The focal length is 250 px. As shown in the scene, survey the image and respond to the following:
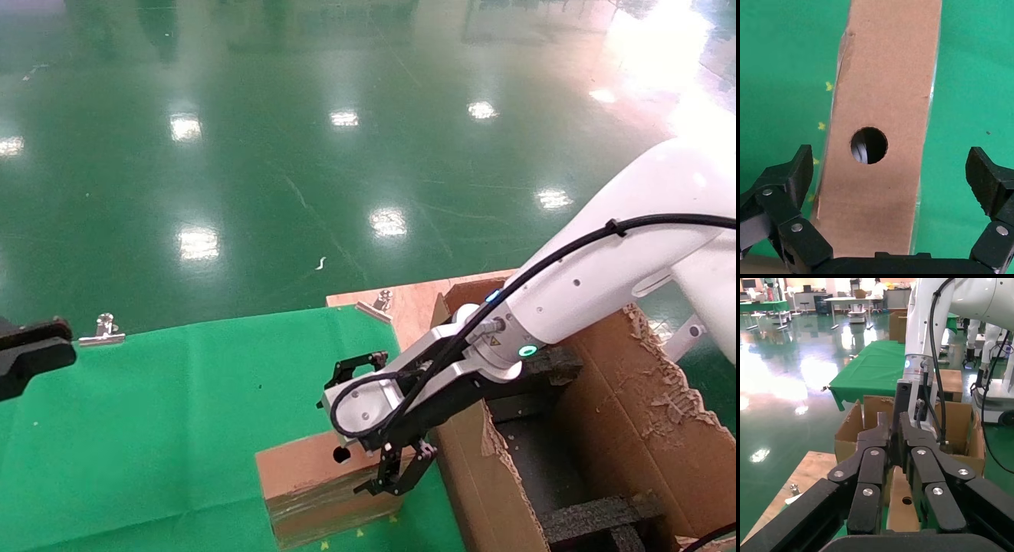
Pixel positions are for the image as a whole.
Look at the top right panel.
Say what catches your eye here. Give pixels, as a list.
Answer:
- cardboard box (884, 120)

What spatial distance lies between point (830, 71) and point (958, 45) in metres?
0.216

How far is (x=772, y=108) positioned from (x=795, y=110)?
0.104 ft

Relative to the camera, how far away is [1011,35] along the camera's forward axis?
0.434m

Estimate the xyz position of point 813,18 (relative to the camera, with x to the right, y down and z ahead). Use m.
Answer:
(-0.094, -0.177, 0.371)

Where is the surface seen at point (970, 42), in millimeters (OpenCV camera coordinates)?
(157, -159, 420)

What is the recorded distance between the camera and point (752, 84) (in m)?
0.356

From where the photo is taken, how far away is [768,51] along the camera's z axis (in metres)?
0.360

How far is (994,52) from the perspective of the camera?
42.6 centimetres

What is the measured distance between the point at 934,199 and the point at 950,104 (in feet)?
0.514

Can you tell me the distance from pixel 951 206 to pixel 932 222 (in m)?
0.041

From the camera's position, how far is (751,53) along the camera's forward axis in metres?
0.357

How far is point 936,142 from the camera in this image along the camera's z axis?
403 mm

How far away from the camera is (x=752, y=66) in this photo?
357 mm

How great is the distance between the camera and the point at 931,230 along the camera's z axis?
1.288 ft
